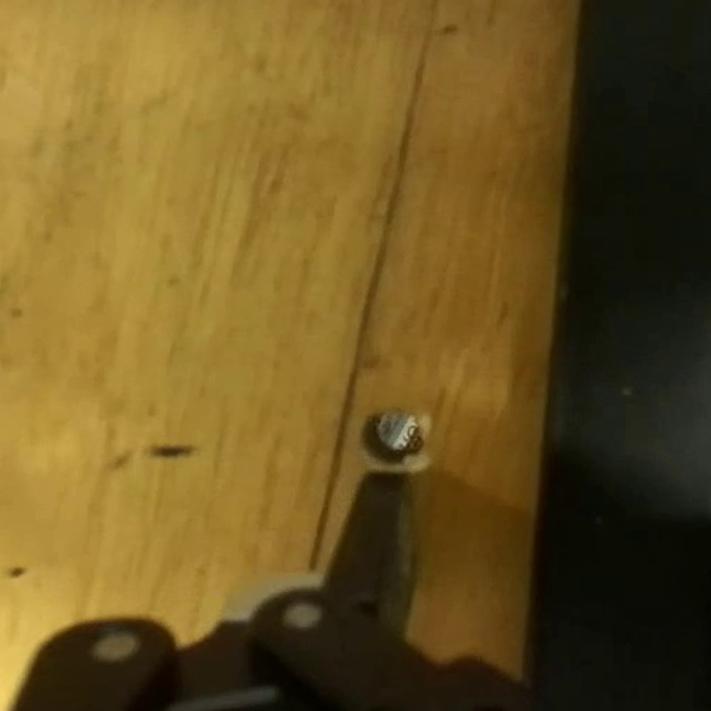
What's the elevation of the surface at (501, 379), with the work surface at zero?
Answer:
0 millimetres
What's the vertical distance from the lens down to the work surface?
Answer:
156 millimetres
